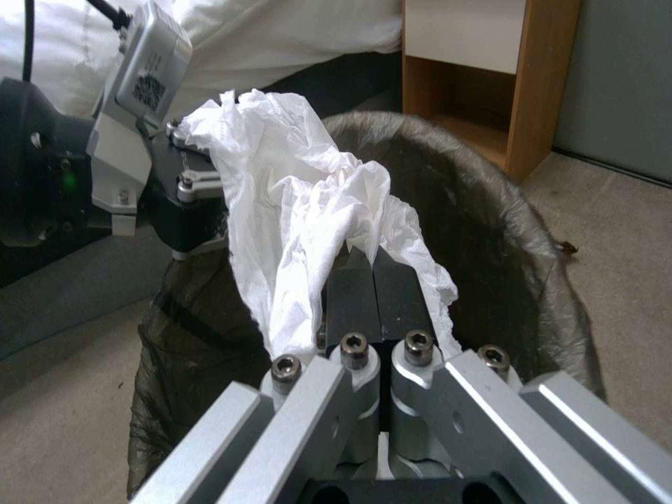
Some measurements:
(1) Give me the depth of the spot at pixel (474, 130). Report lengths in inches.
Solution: approximately 48.6 inches
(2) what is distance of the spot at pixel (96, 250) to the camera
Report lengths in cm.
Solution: approximately 72.6 centimetres
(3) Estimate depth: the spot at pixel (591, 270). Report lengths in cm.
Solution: approximately 76.0 centimetres
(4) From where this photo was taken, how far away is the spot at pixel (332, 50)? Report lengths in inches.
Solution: approximately 34.1 inches
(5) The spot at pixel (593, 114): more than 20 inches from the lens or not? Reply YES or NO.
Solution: YES
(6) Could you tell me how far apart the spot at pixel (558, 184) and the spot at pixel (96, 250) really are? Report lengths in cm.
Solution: approximately 119.6 centimetres
